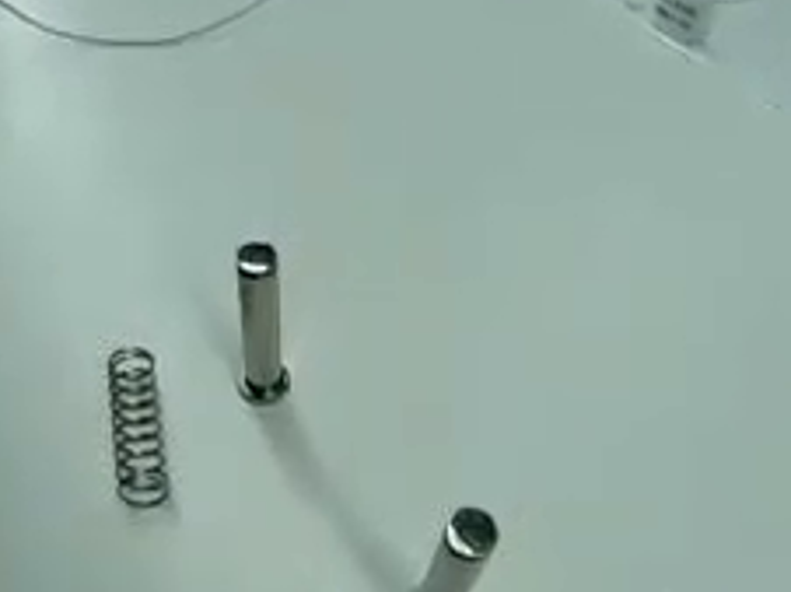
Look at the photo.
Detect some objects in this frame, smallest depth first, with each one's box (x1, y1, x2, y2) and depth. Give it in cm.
- metal pin: [238, 242, 290, 406], 22.9 cm
- metal spring: [105, 347, 172, 508], 23.9 cm

